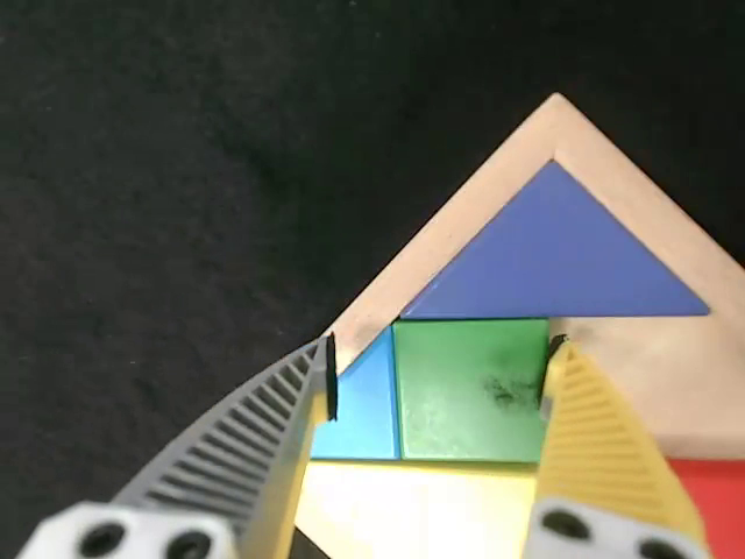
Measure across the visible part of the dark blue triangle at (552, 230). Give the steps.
Actual size ≈ 3.5 cm
Edges: (552, 162), (554, 316)
Size in pixels = √((554 - 552)² + (316 - 162)²) = 154 px
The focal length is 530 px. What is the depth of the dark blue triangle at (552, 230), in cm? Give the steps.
Distance = focal length · actual size / size in pixels = 530 · 3.5 / 154 = 12.0 cm
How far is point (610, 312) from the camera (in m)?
0.121
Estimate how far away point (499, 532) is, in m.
0.135
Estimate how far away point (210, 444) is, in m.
0.093
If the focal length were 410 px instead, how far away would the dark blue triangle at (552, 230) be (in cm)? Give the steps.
Distance = focal length · actual size / size in pixels = 410 · 3.5 / 154 = 9.3 cm
